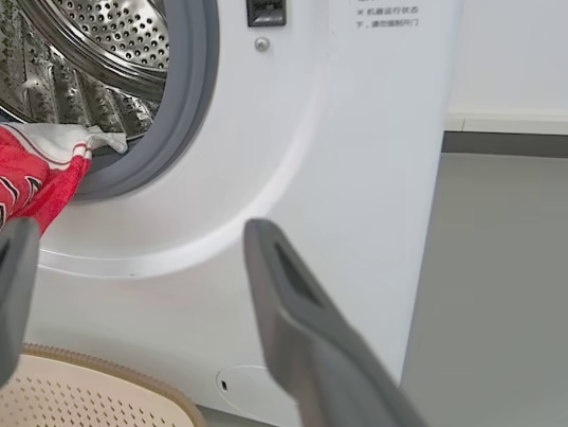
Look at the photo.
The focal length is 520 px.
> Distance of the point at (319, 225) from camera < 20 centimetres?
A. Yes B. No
B
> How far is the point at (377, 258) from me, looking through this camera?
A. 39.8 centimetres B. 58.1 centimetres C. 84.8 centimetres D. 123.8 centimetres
A
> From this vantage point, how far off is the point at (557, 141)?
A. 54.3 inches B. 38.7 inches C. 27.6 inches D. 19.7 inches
B
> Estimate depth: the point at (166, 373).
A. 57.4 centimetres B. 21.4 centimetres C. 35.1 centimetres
A
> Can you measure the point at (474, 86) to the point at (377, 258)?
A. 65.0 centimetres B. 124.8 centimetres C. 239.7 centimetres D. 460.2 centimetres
A
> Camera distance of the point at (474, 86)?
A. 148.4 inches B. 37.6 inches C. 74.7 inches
B
